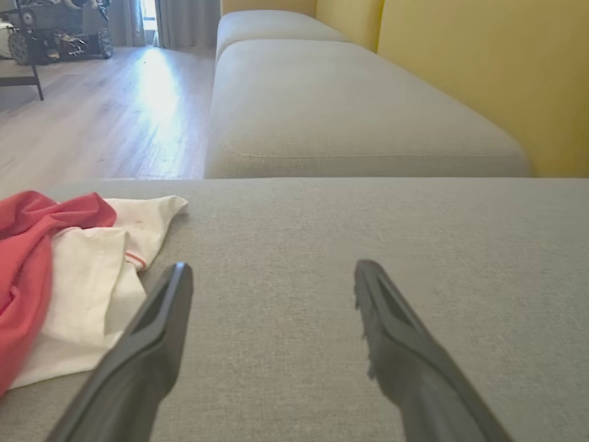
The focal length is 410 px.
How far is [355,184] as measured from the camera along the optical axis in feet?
1.591

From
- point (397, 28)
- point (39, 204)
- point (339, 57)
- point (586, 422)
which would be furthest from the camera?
point (397, 28)

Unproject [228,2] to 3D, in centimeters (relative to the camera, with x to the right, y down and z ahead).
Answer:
(-43.6, -143.6, 272.0)

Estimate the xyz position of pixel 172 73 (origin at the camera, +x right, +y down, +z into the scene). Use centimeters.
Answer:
(-79.2, -95.1, 264.5)

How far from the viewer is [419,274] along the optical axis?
32.7cm

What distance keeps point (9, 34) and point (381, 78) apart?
2.904 meters

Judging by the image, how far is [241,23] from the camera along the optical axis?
6.865 feet

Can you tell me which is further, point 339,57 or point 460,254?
point 339,57

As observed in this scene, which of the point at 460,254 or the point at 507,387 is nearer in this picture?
the point at 507,387

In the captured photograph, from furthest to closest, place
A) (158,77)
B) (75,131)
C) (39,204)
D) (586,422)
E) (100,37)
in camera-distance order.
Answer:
(100,37)
(158,77)
(75,131)
(39,204)
(586,422)

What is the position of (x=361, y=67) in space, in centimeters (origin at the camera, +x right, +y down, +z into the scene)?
(17.7, -40.9, 112.7)

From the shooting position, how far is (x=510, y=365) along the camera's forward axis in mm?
258

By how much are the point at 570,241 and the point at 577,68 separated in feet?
1.514

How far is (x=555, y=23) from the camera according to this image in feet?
2.432

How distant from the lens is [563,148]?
727 millimetres

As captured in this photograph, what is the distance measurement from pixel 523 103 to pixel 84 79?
7.921 ft

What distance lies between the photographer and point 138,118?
184.2 centimetres

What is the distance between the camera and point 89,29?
116.94 inches

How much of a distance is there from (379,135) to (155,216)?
46.1 cm

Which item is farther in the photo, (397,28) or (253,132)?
(397,28)

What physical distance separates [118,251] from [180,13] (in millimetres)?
3702

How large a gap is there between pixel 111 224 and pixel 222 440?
0.193m

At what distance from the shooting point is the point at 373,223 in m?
0.393
